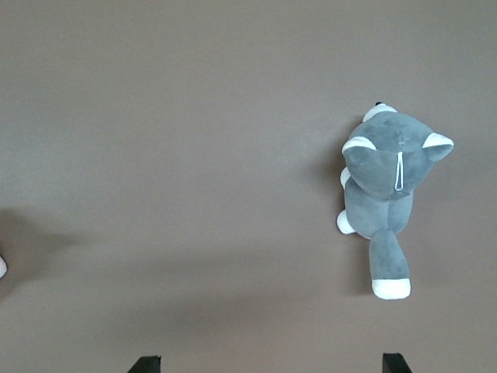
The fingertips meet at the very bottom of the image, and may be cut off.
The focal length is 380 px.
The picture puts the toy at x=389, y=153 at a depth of 46 cm.
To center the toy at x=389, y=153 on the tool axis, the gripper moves 13 cm right and 11 cm up.
